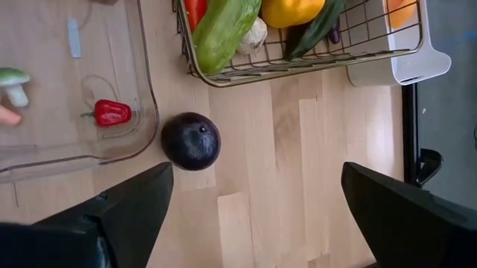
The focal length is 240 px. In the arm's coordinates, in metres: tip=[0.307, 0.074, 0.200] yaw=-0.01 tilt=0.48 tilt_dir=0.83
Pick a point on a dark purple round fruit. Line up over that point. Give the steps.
Dark purple round fruit: pixel (189, 134)
Spot straight below the gripper: (199, 151)
Gap right in the image ≈ -0.009 m
Gap up in the image ≈ 0.018 m
Image right, in the arm's axes = (cos(yaw), sin(yaw)) = (cos(-0.01), sin(-0.01)) = (1.000, -0.010)
Image up, in the arm's axes = (-sin(yaw), cos(yaw)) = (0.010, 1.000)
Move = gap right × image right + gap up × image up = -0.009 × (1.000, -0.010) + 0.018 × (0.010, 1.000) = (-0.009, 0.018) m
Target = tip + move = (0.307, 0.074) + (-0.009, 0.018) = (0.298, 0.092) m
Length of the move = √((-0.009)² + 0.018²) = 0.02012 m
Lined up before moving (within 0.02 m)? 0.02012 ≥ 0.02, so no
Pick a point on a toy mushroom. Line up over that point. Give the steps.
Toy mushroom: pixel (13, 77)
Spot straight below the gripper: (199, 151)
Gap right in the image ≈ -0.165 m
Gap up in the image ≈ 0.067 m
Image right, in the arm's axes = (cos(yaw), sin(yaw)) = (cos(-0.01), sin(-0.01)) = (1.000, -0.010)
Image up, in the arm's axes = (-sin(yaw), cos(yaw)) = (0.010, 1.000)
Move = gap right × image right + gap up × image up = -0.165 × (1.000, -0.010) + 0.067 × (0.010, 1.000) = (-0.164, 0.069) m
Target = tip + move = (0.307, 0.074) + (-0.164, 0.069) = (0.143, 0.143) m
Length of the move = √((-0.164)² + 0.069²) = 0.178 m
Lined up before moving (within 0.02 m)? 0.178 ≥ 0.02, so no
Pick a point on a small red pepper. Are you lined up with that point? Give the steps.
Small red pepper: pixel (112, 114)
Spot straight below the gripper: (199, 151)
Gap right in the image ≈ -0.086 m
Gap up in the image ≈ 0.037 m
Image right, in the arm's axes = (cos(yaw), sin(yaw)) = (cos(-0.01), sin(-0.01)) = (1.000, -0.010)
Image up, in the arm's axes = (-sin(yaw), cos(yaw)) = (0.010, 1.000)
Move = gap right × image right + gap up × image up = -0.086 × (1.000, -0.010) + 0.037 × (0.010, 1.000) = (-0.086, 0.038) m
Target = tip + move = (0.307, 0.074) + (-0.086, 0.038) = (0.221, 0.112) m
Length of the move = √((-0.086)² + 0.038²) = 0.094 m
Lined up (within 0.02 m)? 0.094 ≥ 0.02, so no
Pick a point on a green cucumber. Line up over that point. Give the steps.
Green cucumber: pixel (226, 23)
Spot straight below the gripper: (199, 151)
Gap right in the image ≈ 0.023 m
Gap up in the image ≈ 0.129 m
Image right, in the arm's axes = (cos(yaw), sin(yaw)) = (cos(-0.01), sin(-0.01)) = (1.000, -0.010)
Image up, in the arm's axes = (-sin(yaw), cos(yaw)) = (0.010, 1.000)
Move = gap right × image right + gap up × image up = 0.023 × (1.000, -0.010) + 0.129 × (0.010, 1.000) = (0.024, 0.129) m
Target = tip + move = (0.307, 0.074) + (0.024, 0.129) = (0.331, 0.203) m
Length of the move = √(0.024² + 0.129²) = 0.131 m
Lined up before moving (within 0.02 m)? 0.131 ≥ 0.02, so no
